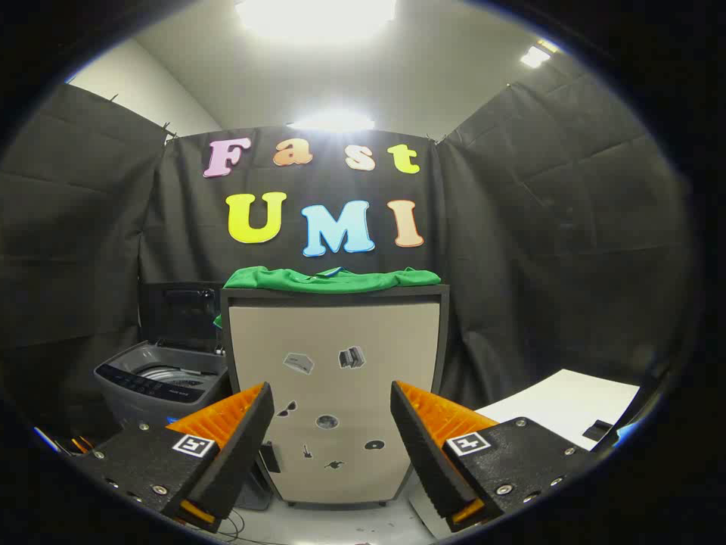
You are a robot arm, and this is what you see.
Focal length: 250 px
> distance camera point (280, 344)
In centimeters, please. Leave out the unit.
38.0
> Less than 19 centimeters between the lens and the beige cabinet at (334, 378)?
no
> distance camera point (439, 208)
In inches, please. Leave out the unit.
50.6
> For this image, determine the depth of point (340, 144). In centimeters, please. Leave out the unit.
130.6
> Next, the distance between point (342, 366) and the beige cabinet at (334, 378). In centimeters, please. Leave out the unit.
3.4
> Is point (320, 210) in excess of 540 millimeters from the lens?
yes
